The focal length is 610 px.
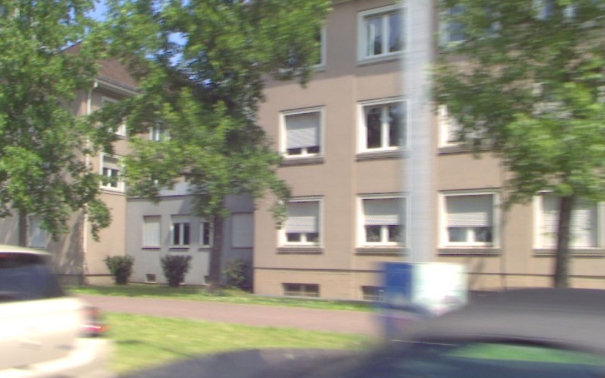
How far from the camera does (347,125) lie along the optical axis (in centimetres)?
2488

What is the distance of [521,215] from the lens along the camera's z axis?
21459 mm

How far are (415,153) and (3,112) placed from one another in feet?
75.0

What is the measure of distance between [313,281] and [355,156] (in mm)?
5183

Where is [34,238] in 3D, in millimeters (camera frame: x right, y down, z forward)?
(-14331, 2528, 31437)

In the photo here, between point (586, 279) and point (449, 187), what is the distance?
5.38 meters

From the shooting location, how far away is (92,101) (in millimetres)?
30620

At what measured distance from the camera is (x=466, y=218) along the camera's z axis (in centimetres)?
2255

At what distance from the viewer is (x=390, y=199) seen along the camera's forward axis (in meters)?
24.0

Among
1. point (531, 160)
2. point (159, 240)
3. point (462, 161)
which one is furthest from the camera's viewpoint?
point (159, 240)

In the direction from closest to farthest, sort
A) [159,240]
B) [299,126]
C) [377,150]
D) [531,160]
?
[531,160], [377,150], [299,126], [159,240]

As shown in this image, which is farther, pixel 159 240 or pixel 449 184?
pixel 159 240

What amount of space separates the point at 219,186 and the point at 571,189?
435 inches

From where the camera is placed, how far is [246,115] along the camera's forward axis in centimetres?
2159

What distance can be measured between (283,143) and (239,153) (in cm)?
572

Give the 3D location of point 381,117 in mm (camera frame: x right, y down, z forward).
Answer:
(3646, -3158, 28745)

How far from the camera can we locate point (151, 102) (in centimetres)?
2012

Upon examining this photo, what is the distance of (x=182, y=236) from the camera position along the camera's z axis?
30779 millimetres

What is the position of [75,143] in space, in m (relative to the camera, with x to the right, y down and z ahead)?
(-9.23, -1.79, 24.34)

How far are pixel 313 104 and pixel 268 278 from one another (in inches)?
287

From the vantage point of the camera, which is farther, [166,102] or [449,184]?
[449,184]

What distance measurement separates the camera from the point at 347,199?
24576mm

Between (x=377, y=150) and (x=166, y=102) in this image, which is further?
(x=377, y=150)
